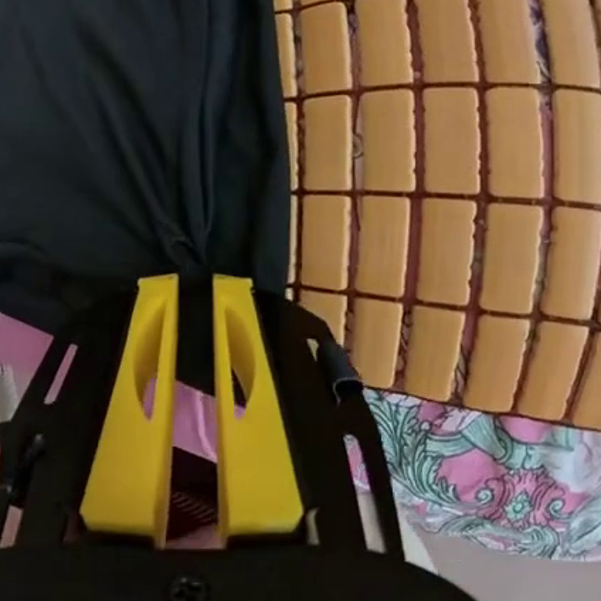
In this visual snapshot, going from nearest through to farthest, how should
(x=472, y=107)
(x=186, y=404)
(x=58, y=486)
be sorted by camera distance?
(x=58, y=486), (x=472, y=107), (x=186, y=404)

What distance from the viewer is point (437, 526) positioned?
192mm

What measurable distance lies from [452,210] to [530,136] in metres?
0.039

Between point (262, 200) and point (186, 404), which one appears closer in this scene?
point (262, 200)

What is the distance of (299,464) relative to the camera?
71 mm

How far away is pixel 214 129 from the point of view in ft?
0.517

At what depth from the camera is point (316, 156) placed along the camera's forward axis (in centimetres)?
15.7

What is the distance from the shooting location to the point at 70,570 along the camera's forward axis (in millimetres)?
41

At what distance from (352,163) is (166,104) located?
9.1 centimetres

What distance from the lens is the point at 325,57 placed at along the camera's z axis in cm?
14.4

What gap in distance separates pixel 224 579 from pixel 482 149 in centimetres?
14.4

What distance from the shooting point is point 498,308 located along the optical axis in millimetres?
143

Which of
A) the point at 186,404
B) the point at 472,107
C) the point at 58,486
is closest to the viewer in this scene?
the point at 58,486

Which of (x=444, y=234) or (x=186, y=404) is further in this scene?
(x=186, y=404)

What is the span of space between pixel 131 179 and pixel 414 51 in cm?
14.4

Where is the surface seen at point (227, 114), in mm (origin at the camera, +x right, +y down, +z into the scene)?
(-28, -80, 159)

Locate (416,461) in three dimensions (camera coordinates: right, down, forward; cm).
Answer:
(5.5, 7.2, 17.6)

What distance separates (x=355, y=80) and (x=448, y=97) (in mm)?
36

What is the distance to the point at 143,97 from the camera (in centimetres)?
16.8

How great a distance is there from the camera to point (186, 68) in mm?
154

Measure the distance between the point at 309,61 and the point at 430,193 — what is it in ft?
0.232

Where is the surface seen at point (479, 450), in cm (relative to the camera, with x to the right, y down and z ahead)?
(8.0, 6.3, 16.3)

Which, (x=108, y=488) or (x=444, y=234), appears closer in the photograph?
(x=108, y=488)
